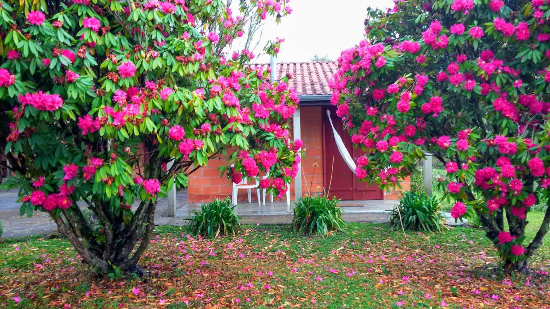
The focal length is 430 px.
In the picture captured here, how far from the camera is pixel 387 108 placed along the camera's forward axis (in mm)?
4070

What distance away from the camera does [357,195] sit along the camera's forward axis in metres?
9.20

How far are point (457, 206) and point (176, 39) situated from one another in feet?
8.73

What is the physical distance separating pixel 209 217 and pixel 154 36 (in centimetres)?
358

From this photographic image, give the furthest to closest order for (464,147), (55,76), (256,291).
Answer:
1. (256,291)
2. (464,147)
3. (55,76)

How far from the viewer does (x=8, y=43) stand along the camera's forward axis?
8.96 ft

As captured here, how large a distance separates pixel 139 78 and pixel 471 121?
307cm

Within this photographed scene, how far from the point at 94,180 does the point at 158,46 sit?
1.17 metres

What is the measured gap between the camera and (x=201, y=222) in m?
6.36

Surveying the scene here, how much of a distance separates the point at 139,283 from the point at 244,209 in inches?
156

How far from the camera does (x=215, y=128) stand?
3201mm

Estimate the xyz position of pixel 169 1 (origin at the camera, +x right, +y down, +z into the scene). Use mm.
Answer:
(-826, -1205, 3352)

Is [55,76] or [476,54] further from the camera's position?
[476,54]

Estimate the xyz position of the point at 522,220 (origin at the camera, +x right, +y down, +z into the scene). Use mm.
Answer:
(2376, 638, 4090)

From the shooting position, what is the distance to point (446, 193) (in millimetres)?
3656

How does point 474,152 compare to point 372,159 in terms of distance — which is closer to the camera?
point 474,152

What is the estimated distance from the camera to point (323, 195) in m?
6.85

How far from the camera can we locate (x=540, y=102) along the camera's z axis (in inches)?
146

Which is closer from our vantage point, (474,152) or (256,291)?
(474,152)

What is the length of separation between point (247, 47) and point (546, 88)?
2.83m

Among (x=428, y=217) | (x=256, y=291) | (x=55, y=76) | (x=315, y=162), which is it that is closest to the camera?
(x=55, y=76)

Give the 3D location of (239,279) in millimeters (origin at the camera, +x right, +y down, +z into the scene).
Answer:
(-369, 1304, 4457)

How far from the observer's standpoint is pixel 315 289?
164 inches
